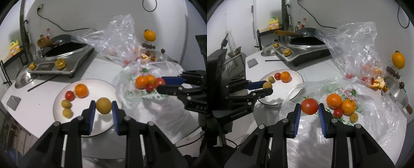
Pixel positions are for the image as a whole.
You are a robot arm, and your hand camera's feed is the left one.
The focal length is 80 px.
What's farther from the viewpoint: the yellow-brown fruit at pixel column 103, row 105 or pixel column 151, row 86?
Pixel column 151, row 86 is the farther one.
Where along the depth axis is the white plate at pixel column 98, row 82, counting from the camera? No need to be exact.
10 in, roughly.
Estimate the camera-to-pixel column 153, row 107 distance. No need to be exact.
Roughly 8 in from the viewpoint.
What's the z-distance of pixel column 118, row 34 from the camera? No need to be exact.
Pixel column 118, row 34 sits about 12 in away.
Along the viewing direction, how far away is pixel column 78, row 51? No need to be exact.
13 in.
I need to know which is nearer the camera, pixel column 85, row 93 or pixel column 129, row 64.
Pixel column 85, row 93 is nearer.
